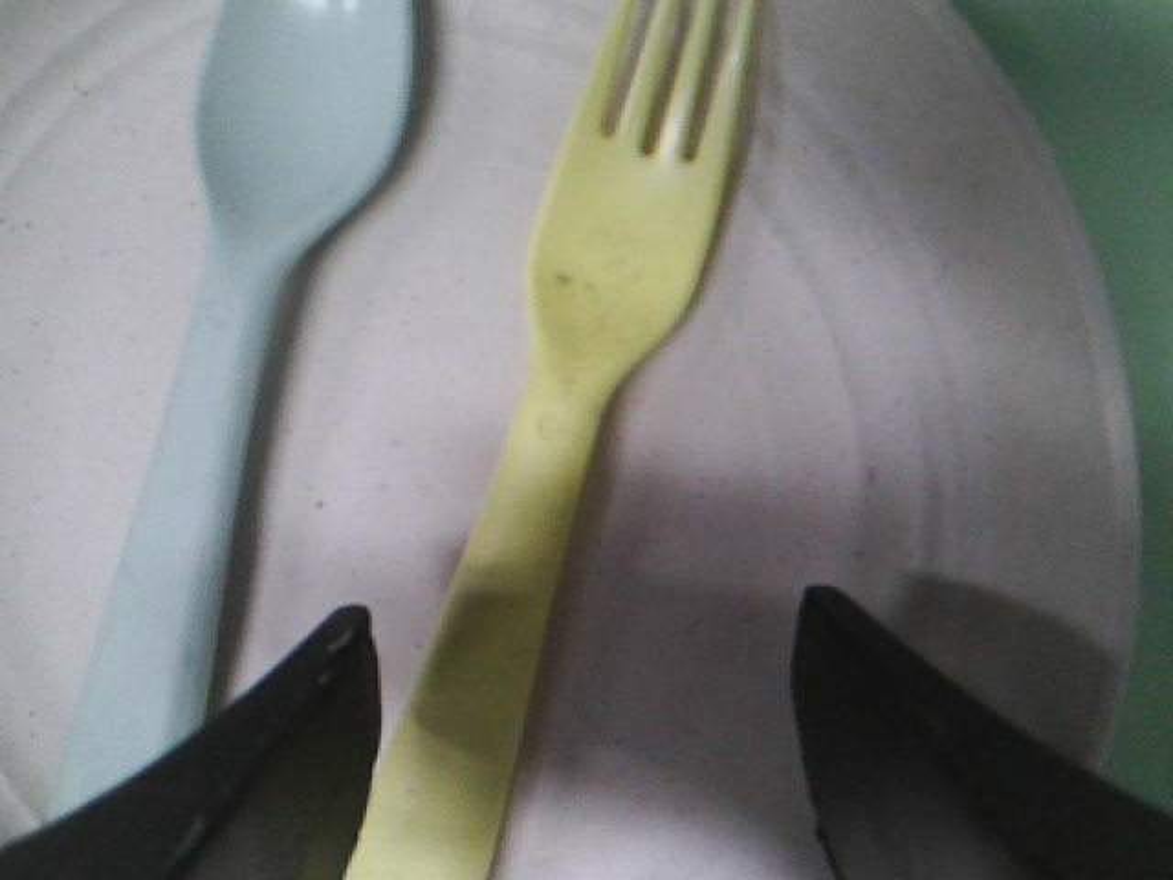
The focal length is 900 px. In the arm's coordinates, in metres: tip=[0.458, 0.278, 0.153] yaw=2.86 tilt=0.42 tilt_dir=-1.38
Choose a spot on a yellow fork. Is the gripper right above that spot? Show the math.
Yellow fork: pixel (620, 246)
Where the gripper would land: (628, 632)
Gap right in the picture ≈ 0.001 m
Gap up in the picture ≈ 0.058 m
Picture right, in the arm's axes = (cos(yaw), sin(yaw)) = (cos(2.86), sin(2.86)) = (-0.961, 0.278)
Picture up, in the arm's axes = (-sin(yaw), cos(yaw)) = (-0.278, -0.961)
Move = gap right × picture right + gap up × picture up = 0.001 × (-0.961, 0.278) + 0.058 × (-0.278, -0.961) = (-0.017, -0.055) m
Target = tip + move = (0.458, 0.278) + (-0.017, -0.055) = (0.441, 0.223) m
Distance to move = √((-0.017)² + (-0.055)²) = 0.058 m
Lined up (within 0.02 m)? 0.058 ≥ 0.02, so no
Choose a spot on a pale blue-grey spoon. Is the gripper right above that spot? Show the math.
Pale blue-grey spoon: pixel (306, 77)
Where the gripper would land: (628, 632)
Gap right in the picture ≈ -0.044 m
Gap up in the picture ≈ 0.083 m
Picture right, in the arm's axes = (cos(yaw), sin(yaw)) = (cos(2.86), sin(2.86)) = (-0.961, 0.278)
Picture up, in the arm's axes = (-sin(yaw), cos(yaw)) = (-0.278, -0.961)
Move = gap right × picture right + gap up × picture up = -0.044 × (-0.961, 0.278) + 0.083 × (-0.278, -0.961) = (0.019, -0.092) m
Target = tip + move = (0.458, 0.278) + (0.019, -0.092) = (0.477, 0.186) m
Distance to move = √(0.019² + (-0.092)²) = 0.094 m
Lined up (within 0.02 m)? 0.094 ≥ 0.02, so no
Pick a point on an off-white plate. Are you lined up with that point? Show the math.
Off-white plate: pixel (882, 413)
Where the gripper would land: (628, 632)
Gap right in the picture ≈ 0.038 m
Gap up in the picture ≈ 0.032 m
Picture right, in the arm's axes = (cos(yaw), sin(yaw)) = (cos(2.86), sin(2.86)) = (-0.961, 0.278)
Picture up, in the arm's axes = (-sin(yaw), cos(yaw)) = (-0.278, -0.961)
Move = gap right × picture right + gap up × picture up = 0.038 × (-0.961, 0.278) + 0.032 × (-0.278, -0.961) = (-0.045, -0.020) m
Target = tip + move = (0.458, 0.278) + (-0.045, -0.020) = (0.413, 0.258) m
Distance to move = √((-0.045)² + (-0.020)²) = 0.049 m
Lined up (within 0.02 m)? 0.049 ≥ 0.02, so no
